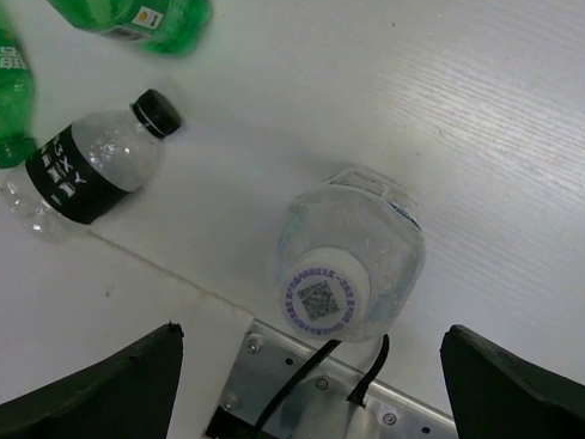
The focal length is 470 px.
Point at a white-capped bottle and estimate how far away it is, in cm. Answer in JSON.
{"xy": [349, 255], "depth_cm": 16.8}
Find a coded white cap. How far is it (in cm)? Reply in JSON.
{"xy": [325, 290], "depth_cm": 15.6}
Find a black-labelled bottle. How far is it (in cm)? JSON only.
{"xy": [102, 158], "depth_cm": 31.6}
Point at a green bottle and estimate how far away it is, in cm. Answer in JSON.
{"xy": [160, 12], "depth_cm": 26.5}
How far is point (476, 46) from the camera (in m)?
0.301
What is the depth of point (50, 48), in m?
0.356
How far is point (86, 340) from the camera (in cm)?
41.3
